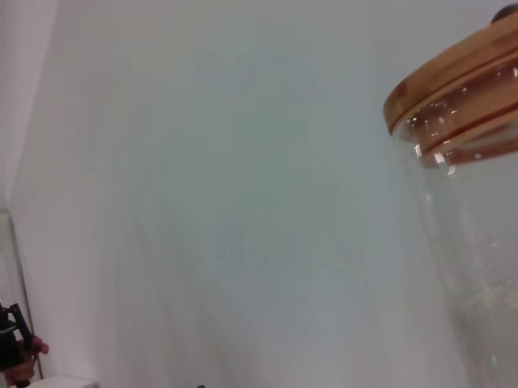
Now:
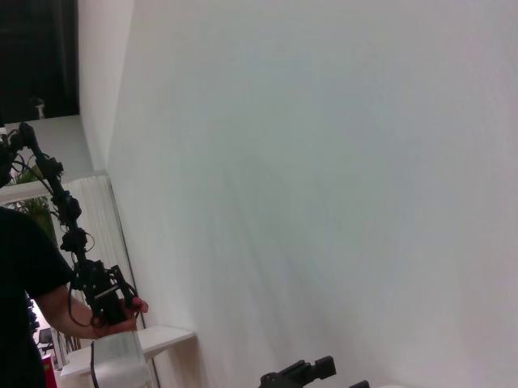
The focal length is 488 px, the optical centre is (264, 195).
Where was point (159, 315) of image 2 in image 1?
[58, 365]
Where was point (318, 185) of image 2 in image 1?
[225, 227]
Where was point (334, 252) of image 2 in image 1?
[238, 292]
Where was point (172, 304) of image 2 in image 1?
[73, 351]
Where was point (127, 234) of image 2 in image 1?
[27, 276]
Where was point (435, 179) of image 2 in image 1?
[326, 223]
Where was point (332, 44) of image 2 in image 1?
[239, 98]
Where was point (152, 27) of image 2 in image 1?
[67, 65]
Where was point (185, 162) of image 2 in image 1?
[95, 202]
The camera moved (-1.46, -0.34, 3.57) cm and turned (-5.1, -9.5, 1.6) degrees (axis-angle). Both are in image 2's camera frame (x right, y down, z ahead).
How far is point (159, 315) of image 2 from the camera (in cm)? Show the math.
Match in image 1: (58, 365)
Lens distortion: small
With the camera's turn undone = (58, 365) rotated by (5.1, 9.5, -1.6) degrees = (156, 314)
Disparity in x = 156 - 159 = -3 px, too small to triangulate
Depth ≈ 202.7 cm
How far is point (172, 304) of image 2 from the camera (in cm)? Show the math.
Match in image 1: (73, 351)
Lens distortion: small
With the camera's turn undone = (73, 351) rotated by (5.1, 9.5, -1.6) degrees = (168, 302)
Disparity in x = 168 - 172 = -4 px, too small to triangulate
Depth ≈ 177.4 cm
